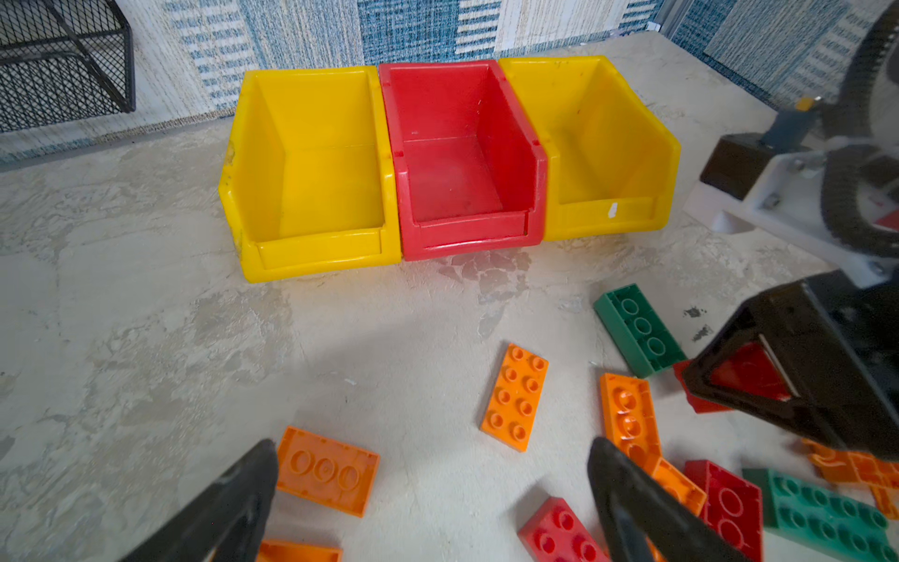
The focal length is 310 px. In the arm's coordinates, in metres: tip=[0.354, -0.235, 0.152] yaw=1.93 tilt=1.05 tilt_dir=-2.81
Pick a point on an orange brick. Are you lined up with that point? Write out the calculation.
Orange brick: pixel (513, 404)
Spot straight below the gripper: (419, 476)
Error right in the picture ≈ 0.066 m
Error up in the picture ≈ 0.039 m
Picture right, in the arm's axes = (cos(yaw), sin(yaw)) = (cos(1.93), sin(1.93)) = (-0.352, 0.936)
Picture up, in the arm's axes = (-sin(yaw), cos(yaw)) = (-0.936, -0.352)
Move = error right * picture right + error up * picture up = 0.066 * (-0.352, 0.936) + 0.039 * (-0.936, -0.352) = (-0.060, 0.048) m
Target = tip + move = (0.354, -0.235) + (-0.060, 0.048) = (0.294, -0.187) m
Distance to move = sqrt((-0.060)^2 + 0.048^2) = 0.077 m
Lined up (within 0.02 m)? 0.077 >= 0.02, so no
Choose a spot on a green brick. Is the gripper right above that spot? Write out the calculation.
Green brick: pixel (647, 346)
Spot straight below the gripper: (419, 476)
Error right in the picture ≈ 0.170 m
Error up in the picture ≈ 0.075 m
Picture right, in the arm's axes = (cos(yaw), sin(yaw)) = (cos(1.93), sin(1.93)) = (-0.352, 0.936)
Picture up, in the arm's axes = (-sin(yaw), cos(yaw)) = (-0.936, -0.352)
Move = error right * picture right + error up * picture up = 0.170 * (-0.352, 0.936) + 0.075 * (-0.936, -0.352) = (-0.130, 0.133) m
Target = tip + move = (0.354, -0.235) + (-0.130, 0.133) = (0.224, -0.102) m
Distance to move = sqrt((-0.130)^2 + 0.133^2) = 0.186 m
Lined up (within 0.02 m)? 0.186 >= 0.02, so no
